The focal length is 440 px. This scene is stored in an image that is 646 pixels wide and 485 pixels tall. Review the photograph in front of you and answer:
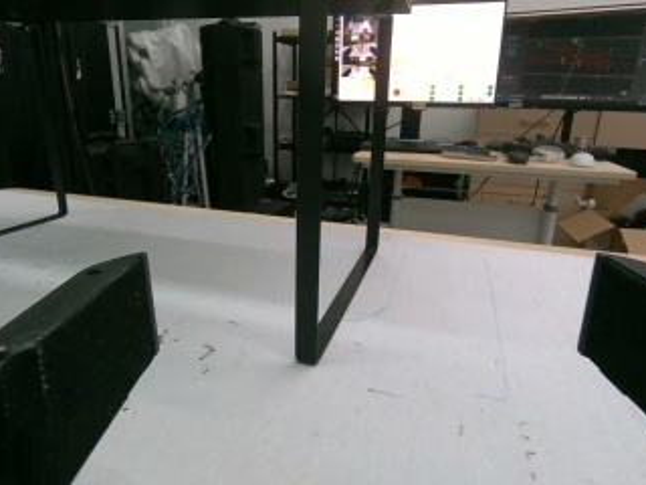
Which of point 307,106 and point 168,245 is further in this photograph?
point 168,245

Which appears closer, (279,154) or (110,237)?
(110,237)

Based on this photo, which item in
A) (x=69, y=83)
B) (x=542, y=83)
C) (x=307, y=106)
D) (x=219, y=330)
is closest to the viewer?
(x=307, y=106)

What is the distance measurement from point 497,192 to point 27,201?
203.1 cm

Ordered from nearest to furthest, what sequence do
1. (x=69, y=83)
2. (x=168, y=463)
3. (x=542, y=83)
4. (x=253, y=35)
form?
(x=168, y=463)
(x=69, y=83)
(x=542, y=83)
(x=253, y=35)

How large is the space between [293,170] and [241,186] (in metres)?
1.088

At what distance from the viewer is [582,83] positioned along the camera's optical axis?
4.775ft

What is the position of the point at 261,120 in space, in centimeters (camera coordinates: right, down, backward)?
(-36.7, -73.3, -263.0)

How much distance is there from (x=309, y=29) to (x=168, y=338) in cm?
18.3

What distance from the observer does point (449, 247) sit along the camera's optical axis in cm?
42.7

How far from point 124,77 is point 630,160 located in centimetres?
271.9

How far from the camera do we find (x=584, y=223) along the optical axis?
1.978 m

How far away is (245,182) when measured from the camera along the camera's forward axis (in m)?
2.593

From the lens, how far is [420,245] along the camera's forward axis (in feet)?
1.424

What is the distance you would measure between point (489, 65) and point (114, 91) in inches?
78.00

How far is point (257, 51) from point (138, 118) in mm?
838

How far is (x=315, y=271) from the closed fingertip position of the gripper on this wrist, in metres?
0.102

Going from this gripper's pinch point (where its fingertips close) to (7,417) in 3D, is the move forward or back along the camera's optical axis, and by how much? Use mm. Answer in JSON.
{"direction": "back", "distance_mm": 60}

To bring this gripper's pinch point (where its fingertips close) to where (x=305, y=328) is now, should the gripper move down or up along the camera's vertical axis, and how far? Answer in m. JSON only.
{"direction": "down", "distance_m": 0.038}

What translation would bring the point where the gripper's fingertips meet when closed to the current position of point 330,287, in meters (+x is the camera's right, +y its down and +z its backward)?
(-0.004, 0.028, -0.219)

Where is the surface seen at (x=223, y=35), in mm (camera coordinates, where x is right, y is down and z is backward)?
(-539, -1120, -2363)

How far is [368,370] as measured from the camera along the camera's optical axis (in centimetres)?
23.1

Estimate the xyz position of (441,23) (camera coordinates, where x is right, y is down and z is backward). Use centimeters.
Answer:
(41.5, -76.9, -152.5)

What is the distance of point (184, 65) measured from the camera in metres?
2.751

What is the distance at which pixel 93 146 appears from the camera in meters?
1.915

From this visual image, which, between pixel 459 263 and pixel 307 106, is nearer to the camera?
pixel 307 106

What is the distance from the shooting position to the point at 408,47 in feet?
5.185
